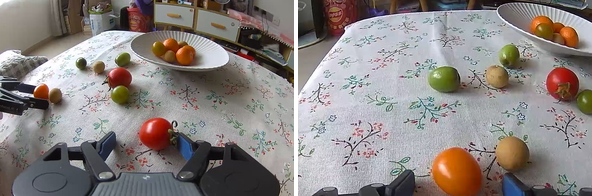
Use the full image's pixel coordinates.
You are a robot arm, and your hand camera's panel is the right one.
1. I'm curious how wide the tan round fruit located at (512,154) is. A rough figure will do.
25 millimeters
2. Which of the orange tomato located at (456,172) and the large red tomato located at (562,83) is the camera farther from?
The large red tomato
